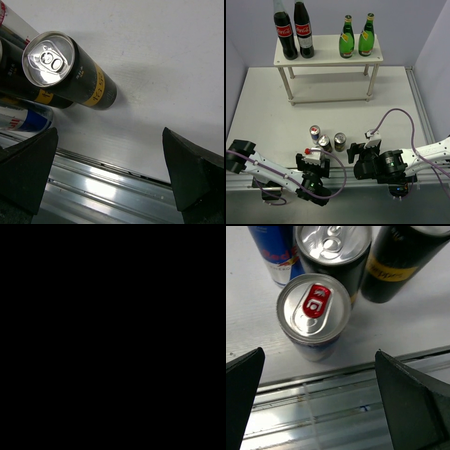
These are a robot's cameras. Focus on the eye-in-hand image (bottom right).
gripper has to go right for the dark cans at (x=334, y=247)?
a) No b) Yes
b)

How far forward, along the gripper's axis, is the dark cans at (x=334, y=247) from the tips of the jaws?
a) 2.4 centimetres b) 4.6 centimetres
b)

